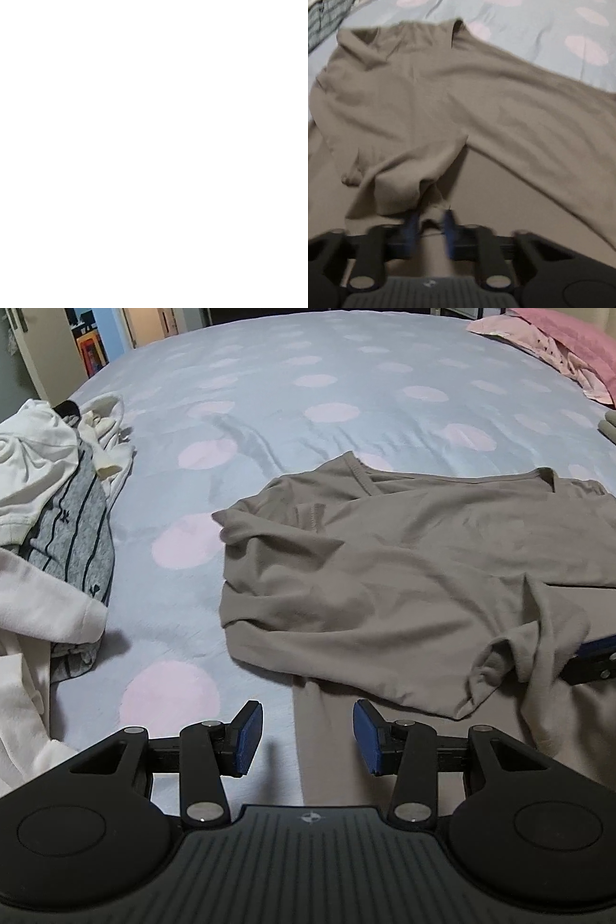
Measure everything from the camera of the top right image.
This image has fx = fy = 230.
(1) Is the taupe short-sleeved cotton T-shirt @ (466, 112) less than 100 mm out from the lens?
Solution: no
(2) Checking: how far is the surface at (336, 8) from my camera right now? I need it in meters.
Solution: The depth is 0.338 m.
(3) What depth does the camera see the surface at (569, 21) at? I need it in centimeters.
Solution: Estimated at 32.5 cm.
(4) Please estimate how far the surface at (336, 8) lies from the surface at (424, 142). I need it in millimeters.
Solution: Around 370 mm.
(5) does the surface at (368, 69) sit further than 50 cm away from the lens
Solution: no
